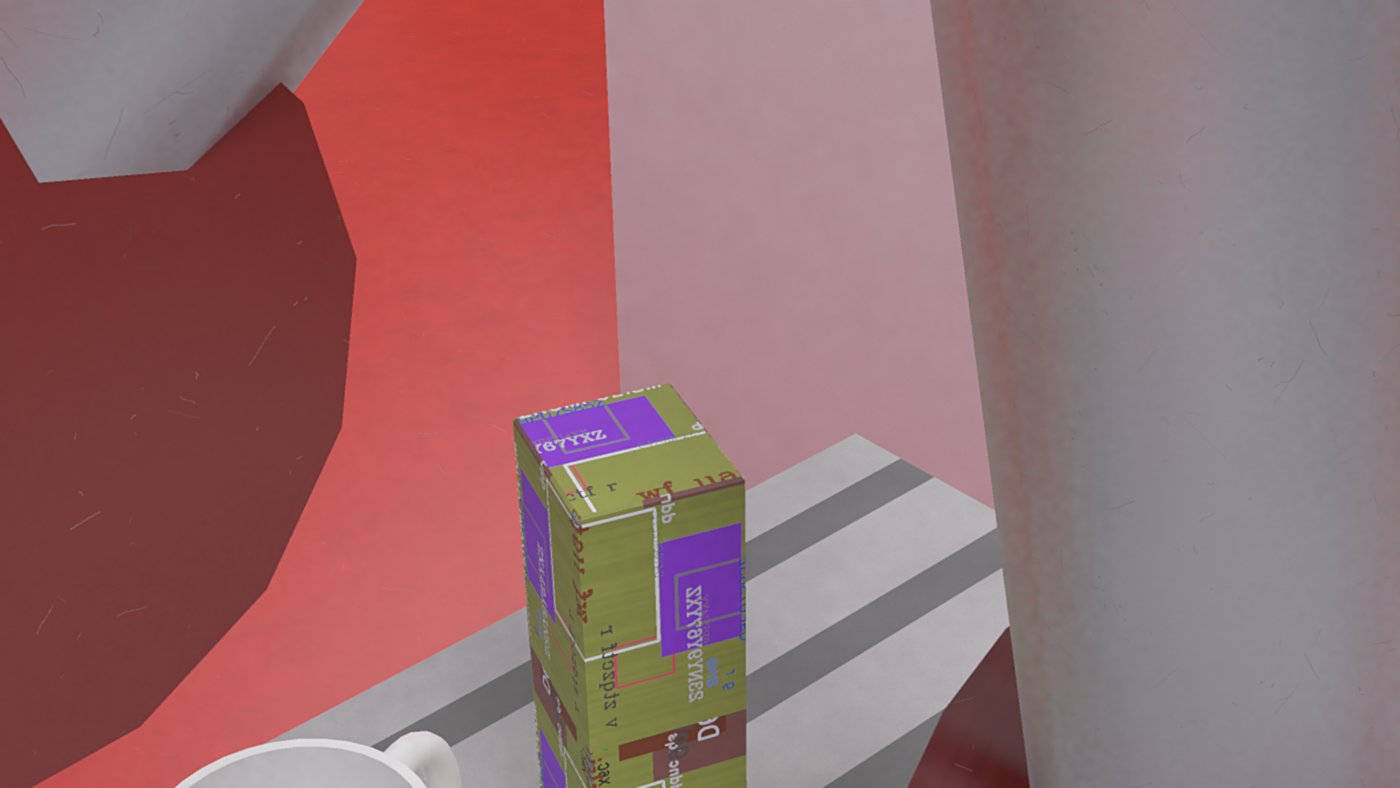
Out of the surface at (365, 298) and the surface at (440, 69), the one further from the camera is the surface at (440, 69).
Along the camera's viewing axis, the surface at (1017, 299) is 1.0ft out.
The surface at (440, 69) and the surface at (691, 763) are 9.4ft apart.
